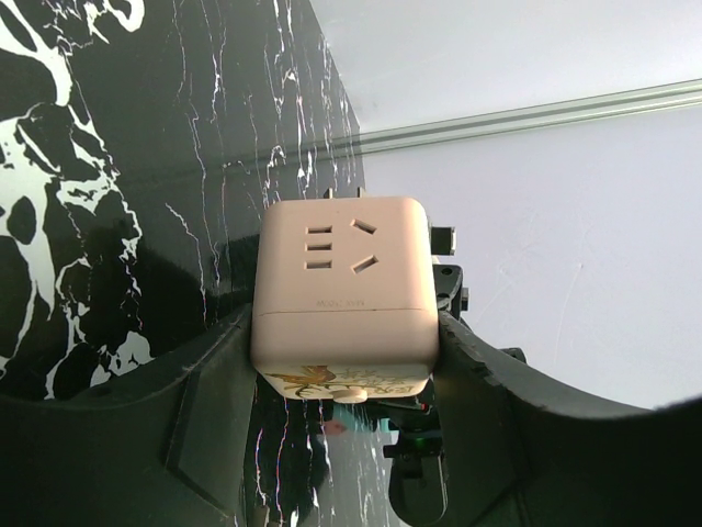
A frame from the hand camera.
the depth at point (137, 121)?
Around 131 millimeters.
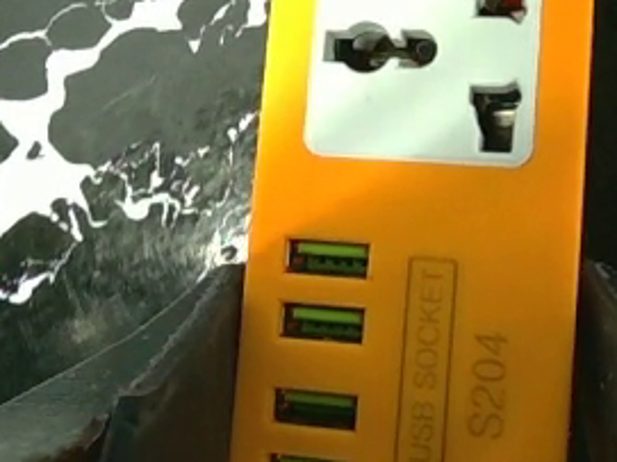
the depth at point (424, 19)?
Around 128 millimeters.
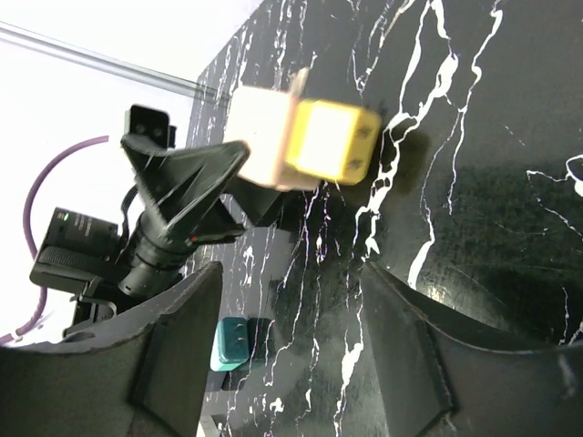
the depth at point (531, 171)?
Around 132 millimeters.
